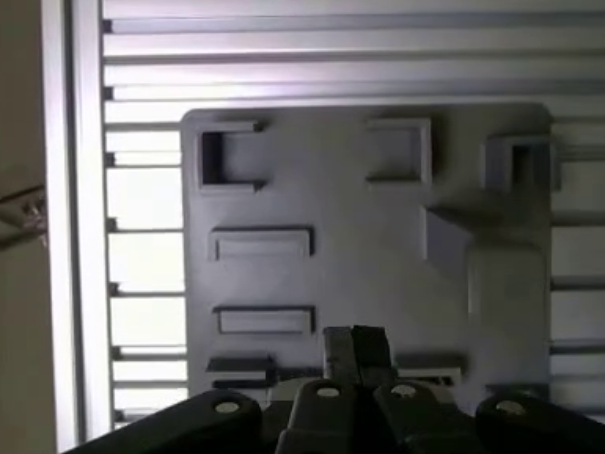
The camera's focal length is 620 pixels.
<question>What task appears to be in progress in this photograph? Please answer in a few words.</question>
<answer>Positioning a gripper over a fixture</answer>
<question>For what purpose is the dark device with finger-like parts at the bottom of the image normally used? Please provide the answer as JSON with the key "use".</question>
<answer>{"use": "grasping and holding objects"}</answer>
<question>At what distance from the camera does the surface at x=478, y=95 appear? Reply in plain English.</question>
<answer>Seen from the camera, the surface at x=478, y=95 lies at a depth of 36.0 cm.</answer>
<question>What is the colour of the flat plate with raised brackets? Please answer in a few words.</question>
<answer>Grey</answer>
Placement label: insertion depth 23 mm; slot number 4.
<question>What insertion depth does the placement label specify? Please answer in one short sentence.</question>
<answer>The specified insertion depth is 23 mm.</answer>
